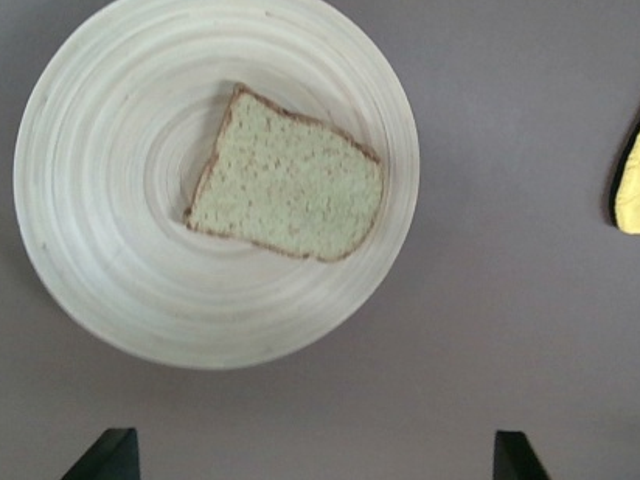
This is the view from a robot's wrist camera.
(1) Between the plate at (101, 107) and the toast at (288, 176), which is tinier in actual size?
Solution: the toast
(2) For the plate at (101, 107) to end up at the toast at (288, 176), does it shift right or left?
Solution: right
